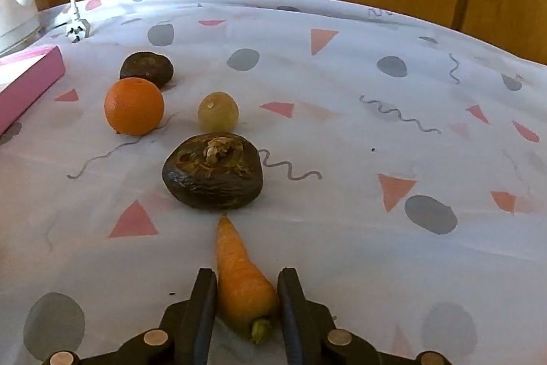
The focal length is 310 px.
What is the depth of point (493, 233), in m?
0.134
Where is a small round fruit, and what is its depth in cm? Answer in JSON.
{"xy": [132, 104], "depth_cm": 17.5}
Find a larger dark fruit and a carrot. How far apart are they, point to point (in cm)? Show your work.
Larger dark fruit: at (215, 171), depth ≈ 14.0 cm
Carrot: at (248, 300), depth ≈ 10.2 cm
Difference in the image plane ≈ 4.8 cm
Depth difference = 14.0 - 10.2 = 3.8 cm
Straight-line distance = √(difference in the image plane² + depth difference²) = √(4.8² + 3.8²) = 6.1 cm
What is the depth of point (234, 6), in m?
0.376
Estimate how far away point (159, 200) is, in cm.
15.4
